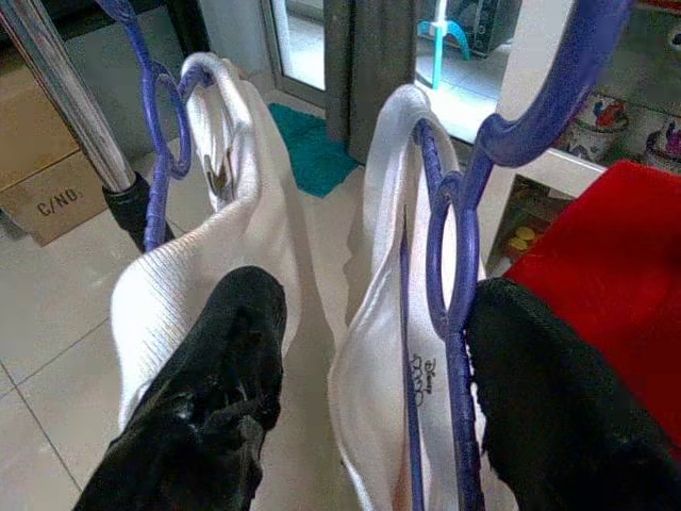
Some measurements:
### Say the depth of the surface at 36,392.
About 97.2 cm

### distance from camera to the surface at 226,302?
About 8.0 cm

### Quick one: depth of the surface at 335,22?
About 102.3 cm

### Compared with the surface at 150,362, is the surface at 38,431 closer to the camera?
No

